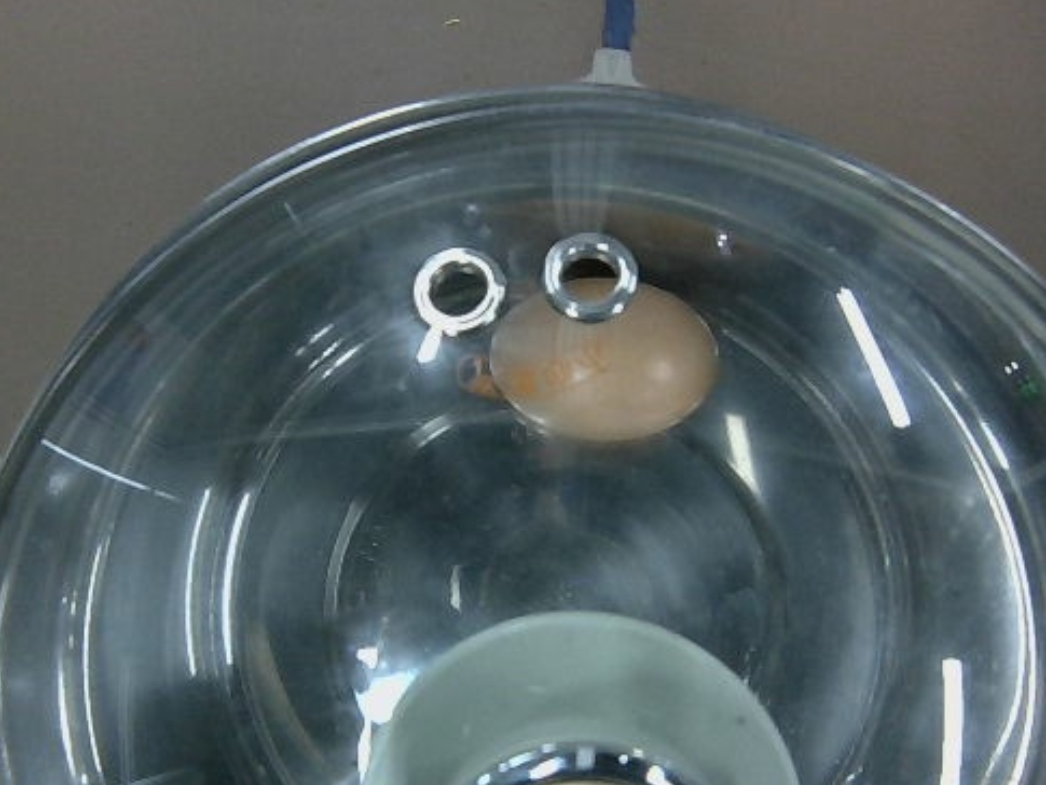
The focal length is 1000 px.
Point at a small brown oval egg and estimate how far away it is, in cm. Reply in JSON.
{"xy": [615, 378], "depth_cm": 24.8}
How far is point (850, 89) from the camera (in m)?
0.32
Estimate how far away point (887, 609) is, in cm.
26.1
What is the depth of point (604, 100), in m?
0.19
